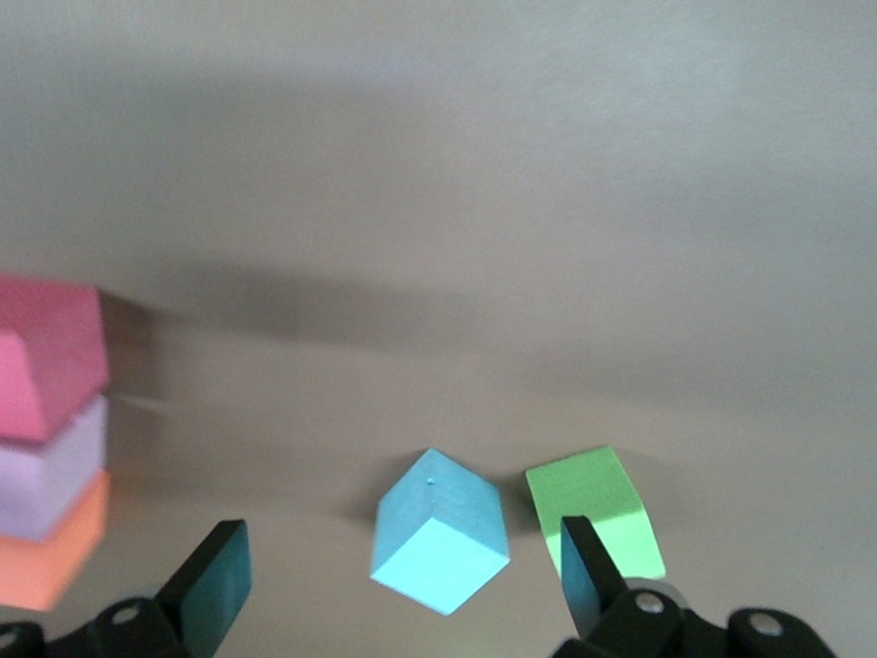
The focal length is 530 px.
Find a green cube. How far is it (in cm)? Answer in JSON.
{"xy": [589, 485], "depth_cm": 32.2}
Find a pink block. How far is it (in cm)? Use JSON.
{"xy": [52, 350], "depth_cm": 25.7}
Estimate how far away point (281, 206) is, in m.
0.27
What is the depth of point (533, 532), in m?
0.38
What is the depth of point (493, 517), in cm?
32.8
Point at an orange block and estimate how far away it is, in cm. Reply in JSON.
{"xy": [37, 569], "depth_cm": 29.1}
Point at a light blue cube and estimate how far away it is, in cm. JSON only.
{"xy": [440, 535], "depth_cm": 29.3}
